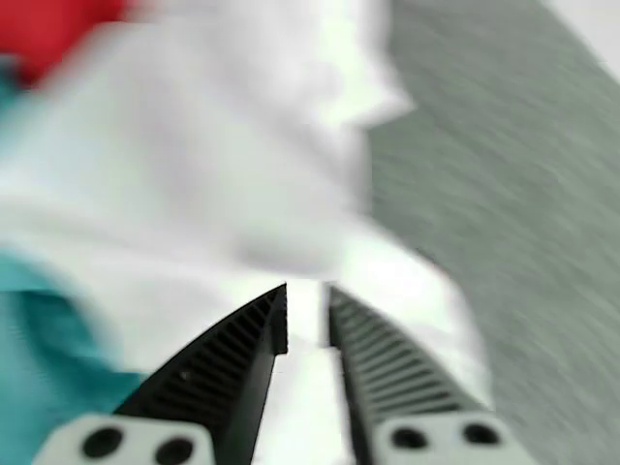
Q1. How far is the white shirt near (243,174) from me, looking through this camera in centimetres?
A1. ~23.3 cm

Q2. What distance is the spot at pixel (461,285) from the camera at in centimetres?
A2. ~24.8 cm

Q3. Distance of the spot at pixel (557,352) from the lens in centimetres?
A3. ~25.9 cm

Q4. what is distance of the spot at pixel (394,15) to the camera
Give it in centimetres.
A4. ~25.3 cm

Q5. Given the spot at pixel (556,151) and the spot at pixel (161,197), return the one farther from the camera.
A5. the spot at pixel (556,151)

